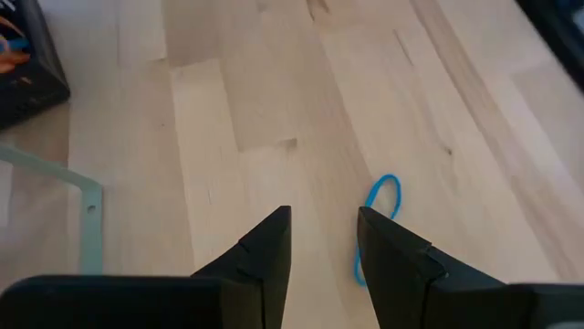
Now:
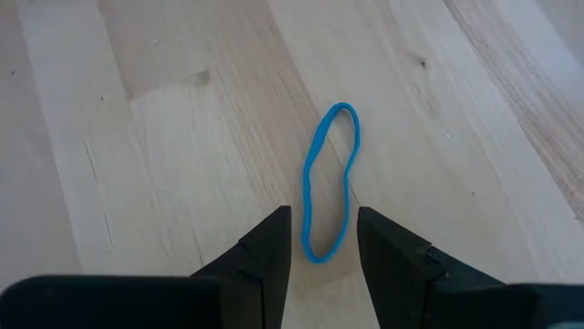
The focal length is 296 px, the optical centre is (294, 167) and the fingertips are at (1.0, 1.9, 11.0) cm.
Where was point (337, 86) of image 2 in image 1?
[387, 161]
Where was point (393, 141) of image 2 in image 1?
[425, 206]
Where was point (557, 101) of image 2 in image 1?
[548, 192]
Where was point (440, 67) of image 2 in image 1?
[462, 156]
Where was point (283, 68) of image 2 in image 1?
[349, 144]
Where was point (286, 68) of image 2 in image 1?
[352, 144]
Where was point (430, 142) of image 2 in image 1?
[451, 210]
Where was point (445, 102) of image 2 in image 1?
[464, 182]
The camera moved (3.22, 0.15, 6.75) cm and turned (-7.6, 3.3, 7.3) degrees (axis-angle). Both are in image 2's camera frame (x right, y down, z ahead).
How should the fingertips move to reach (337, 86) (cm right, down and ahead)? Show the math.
Match in image 1: (387, 161)
Lens distortion: small
With the camera's turn undone = (387, 161) rotated by (7.6, -3.3, -7.3) degrees = (366, 111)
Disparity in x = 366 − 337 = 29 px
Pixels from centre = 366 − 294 = 72 px
Depth = (focal length × move right − pixels from centre × move ahead) / disparity = (296 × 3.22 − 72 × 6.75) / 29 = (953.12 − 486) / 29 = 467.12 / 29 = 16.1 cm
Right of the camera = (x − centre x) × depth / focal length = (337 − 294) × 16.1 / 296 = 2.3 cm
Down from the camera = (y − centre y) × depth / focal length = (86 − 167) × 16.1 / 296 = -4.4 cm
Offset = (right, down, depth) − fingertips = (2.3, -4.4, 16.1) − (1.0, 1.9, 11.0) = (1.3, -6.3, 5.1) cm
Between the fingers? no
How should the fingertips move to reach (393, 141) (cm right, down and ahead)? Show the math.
Match in image 1: (425, 206)
Lens distortion: small, but the shift is too small to rely on once the turn is undone
Depth by eye ≈ 15.6 cm
Right of the camera = (x − centre x) × depth / focal length = (393 − 294) × 15.6 / 296 = 5.2 cm
Down from the camera = (y − centre y) × depth / focal length = (141 − 167) × 15.6 / 296 = -1.4 cm
Offset = (right, down, depth) − fingertips = (5.2, -1.4, 15.6) − (1.0, 1.9, 11.0) = (4.2, -3.3, 4.6) cm
Between the fingers? no
